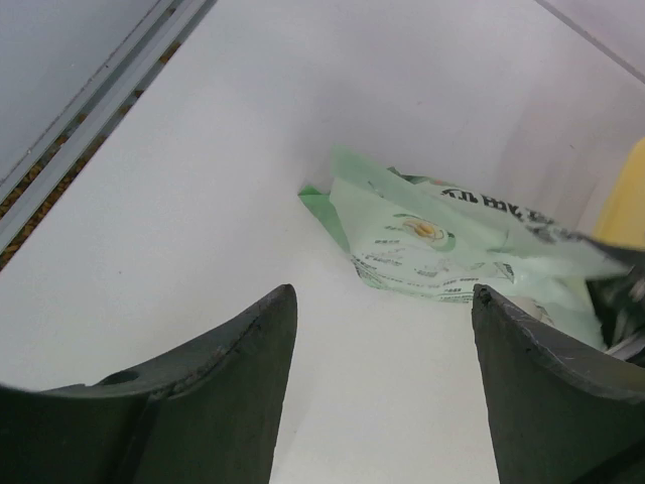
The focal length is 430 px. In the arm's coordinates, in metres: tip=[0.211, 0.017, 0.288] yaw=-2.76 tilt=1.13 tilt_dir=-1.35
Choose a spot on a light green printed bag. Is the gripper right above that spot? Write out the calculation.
Light green printed bag: pixel (512, 247)
Where the gripper would land: (291, 326)
Error right in the picture ≈ 0.096 m
Error up in the picture ≈ 0.036 m
Picture right, in the arm's axes = (cos(yaw), sin(yaw)) = (cos(-2.76), sin(-2.76)) = (-0.928, -0.372)
Picture up, in the arm's axes = (-sin(yaw), cos(yaw)) = (0.372, -0.928)
Move = error right × picture right + error up × picture up = 0.096 × (-0.928, -0.372) + 0.036 × (0.372, -0.928) = (-0.076, -0.069) m
Goal = tip + move = (0.211, 0.017) + (-0.076, -0.069) = (0.135, -0.052) m
Length of the move = √((-0.076)² + (-0.069)²) = 0.103 m
Lined up (within 0.02 m)? 0.103 ≥ 0.02, so no
